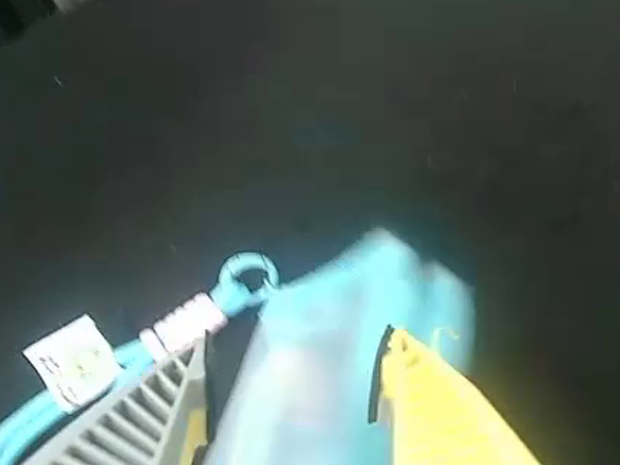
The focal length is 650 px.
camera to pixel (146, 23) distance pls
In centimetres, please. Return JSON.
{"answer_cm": 43.7}

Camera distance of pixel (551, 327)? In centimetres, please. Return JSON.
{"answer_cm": 27.3}

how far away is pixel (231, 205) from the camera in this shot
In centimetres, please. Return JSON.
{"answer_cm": 34.9}

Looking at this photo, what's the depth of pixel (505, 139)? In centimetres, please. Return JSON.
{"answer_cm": 32.0}

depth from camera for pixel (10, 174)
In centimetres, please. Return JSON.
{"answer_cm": 40.7}

